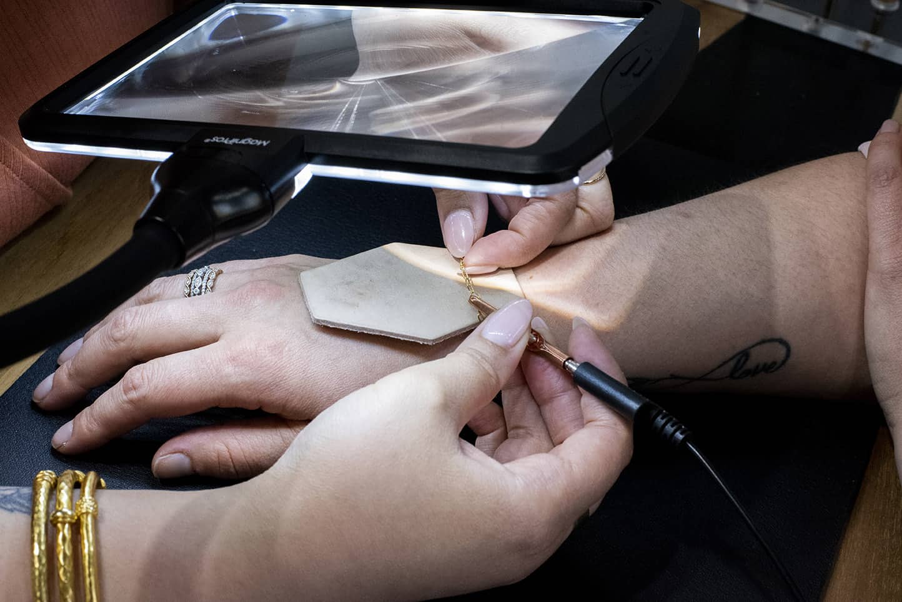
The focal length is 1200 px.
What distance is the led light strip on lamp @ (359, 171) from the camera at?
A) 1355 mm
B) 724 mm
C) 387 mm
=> C
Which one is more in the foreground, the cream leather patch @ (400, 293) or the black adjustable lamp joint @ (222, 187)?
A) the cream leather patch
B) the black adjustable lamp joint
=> B
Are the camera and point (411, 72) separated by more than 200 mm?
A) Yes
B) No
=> A
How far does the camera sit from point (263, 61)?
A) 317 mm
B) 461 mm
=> B
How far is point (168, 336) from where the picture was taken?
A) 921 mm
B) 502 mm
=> B
